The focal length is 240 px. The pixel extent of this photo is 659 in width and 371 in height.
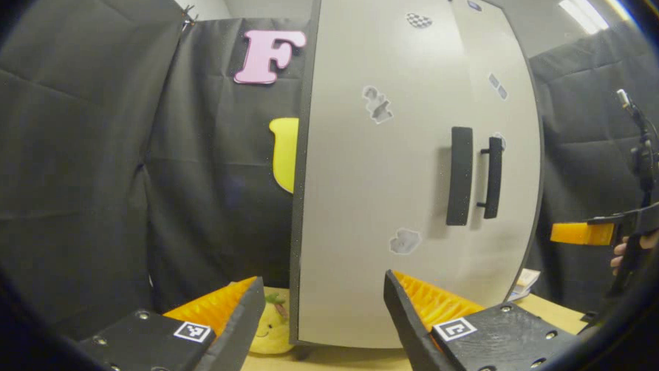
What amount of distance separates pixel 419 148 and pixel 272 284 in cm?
92.1

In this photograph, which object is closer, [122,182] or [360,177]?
[360,177]

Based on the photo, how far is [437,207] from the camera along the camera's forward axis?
0.332 meters

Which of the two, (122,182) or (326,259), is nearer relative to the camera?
(326,259)

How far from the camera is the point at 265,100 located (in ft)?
2.892

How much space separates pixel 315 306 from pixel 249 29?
4.202ft

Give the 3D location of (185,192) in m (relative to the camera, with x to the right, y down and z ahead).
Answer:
(-0.563, 0.047, 0.809)

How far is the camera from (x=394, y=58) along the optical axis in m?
0.324

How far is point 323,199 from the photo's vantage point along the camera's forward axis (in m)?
0.353

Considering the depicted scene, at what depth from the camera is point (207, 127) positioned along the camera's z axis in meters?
0.844

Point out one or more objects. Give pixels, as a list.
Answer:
- yellow plush toy (272, 327)

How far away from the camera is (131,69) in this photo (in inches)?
21.79

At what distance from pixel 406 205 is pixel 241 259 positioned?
2.665 ft

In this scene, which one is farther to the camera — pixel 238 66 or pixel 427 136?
pixel 238 66

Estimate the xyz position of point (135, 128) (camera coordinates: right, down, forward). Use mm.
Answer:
(-747, -225, 655)

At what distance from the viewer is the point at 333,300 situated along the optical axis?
1.185 feet

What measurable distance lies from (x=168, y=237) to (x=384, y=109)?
3.117 ft

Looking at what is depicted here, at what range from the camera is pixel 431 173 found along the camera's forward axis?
33.0 cm
